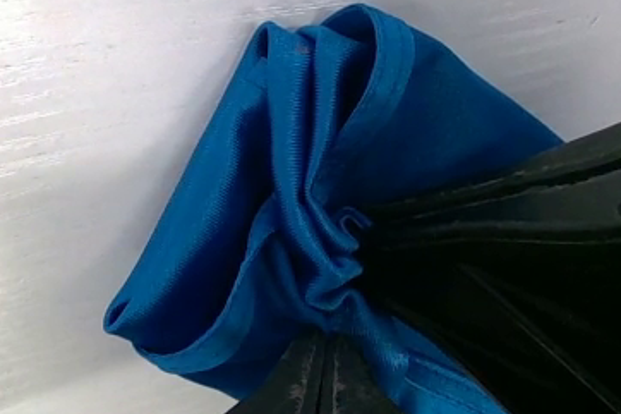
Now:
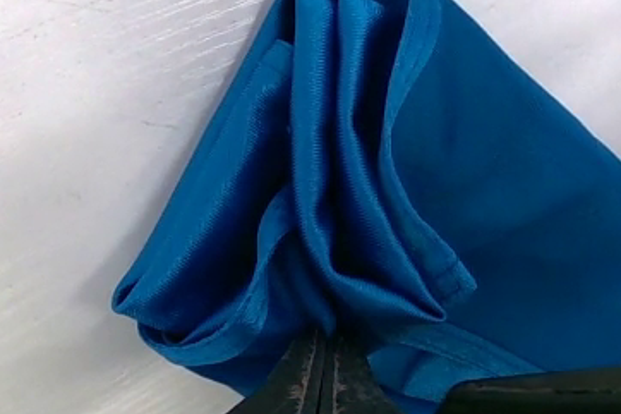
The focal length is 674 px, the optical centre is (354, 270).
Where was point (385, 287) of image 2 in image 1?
moved
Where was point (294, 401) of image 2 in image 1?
on the gripper
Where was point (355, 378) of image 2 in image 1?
on the gripper
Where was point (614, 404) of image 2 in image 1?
moved
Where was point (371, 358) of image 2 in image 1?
moved
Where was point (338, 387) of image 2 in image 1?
on the gripper
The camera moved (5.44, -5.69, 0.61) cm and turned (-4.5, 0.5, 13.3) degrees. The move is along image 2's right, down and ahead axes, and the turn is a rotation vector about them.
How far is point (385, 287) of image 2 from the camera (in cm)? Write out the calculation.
Match in image 1: it moved, so can't triangulate
Depth ≈ 13.6 cm
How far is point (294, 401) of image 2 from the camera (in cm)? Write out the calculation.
Match in image 1: it moves with the camera, so can't triangulate
Depth ≈ 10.1 cm
